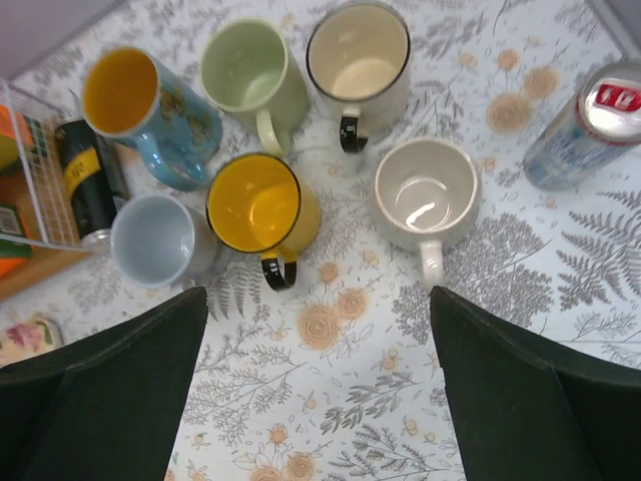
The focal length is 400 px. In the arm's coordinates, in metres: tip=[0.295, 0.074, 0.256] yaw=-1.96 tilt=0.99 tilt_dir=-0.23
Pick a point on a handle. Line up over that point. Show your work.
Handle: at (431, 250)
Spot straight below the gripper: (380, 289)
Gap right in the picture ≈ 0.048 m
Gap up in the picture ≈ 0.031 m
Picture right, in the arm's axes = (cos(yaw), sin(yaw)) = (cos(-1.96), sin(-1.96)) = (-0.379, -0.925)
Picture up, in the arm's axes = (-sin(yaw), cos(yaw)) = (0.925, -0.379)
Move = gap right · picture right + gap up · picture up = 0.048 · (-0.379, -0.925) + 0.031 · (0.925, -0.379) = (0.010, -0.056) m
Target = tip + move = (0.295, 0.074) + (0.010, -0.056) = (0.305, 0.018) m
Length of the move = √(0.010² + (-0.056)²) = 0.057 m
Lined up already (within 0.02 m)? 0.057 ≥ 0.02, so no
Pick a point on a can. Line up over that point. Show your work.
Can: at (595, 129)
Spot straight below the gripper: (380, 289)
Gap right in the picture ≈ 0.145 m
Gap up in the picture ≈ 0.099 m
Picture right, in the arm's axes = (cos(yaw), sin(yaw)) = (cos(-1.96), sin(-1.96)) = (-0.379, -0.925)
Picture up, in the arm's axes = (-sin(yaw), cos(yaw)) = (0.925, -0.379)
Move = gap right · picture right + gap up · picture up = 0.145 · (-0.379, -0.925) + 0.099 · (0.925, -0.379) = (0.037, -0.172) m
Target = tip + move = (0.295, 0.074) + (0.037, -0.172) = (0.332, -0.098) m
Length of the move = √(0.037² + (-0.172)²) = 0.176 m
Lined up already (within 0.02 m)? 0.176 ≥ 0.02, so no
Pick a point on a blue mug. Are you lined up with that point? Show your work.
Blue mug: at (138, 105)
Spot straight below the gripper: (380, 289)
Gap right in the picture ≈ -0.227 m
Gap up in the picture ≈ 0.179 m
Picture right, in the arm's axes = (cos(yaw), sin(yaw)) = (cos(-1.96), sin(-1.96)) = (-0.379, -0.925)
Picture up, in the arm's axes = (-sin(yaw), cos(yaw)) = (0.925, -0.379)
Move = gap right · picture right + gap up · picture up = -0.227 · (-0.379, -0.925) + 0.179 · (0.925, -0.379) = (0.252, 0.142) m
Target = tip + move = (0.295, 0.074) + (0.252, 0.142) = (0.547, 0.216) m
Length of the move = √(0.252² + 0.142²) = 0.289 m
Lined up (within 0.02 m)? 0.289 ≥ 0.02, so no
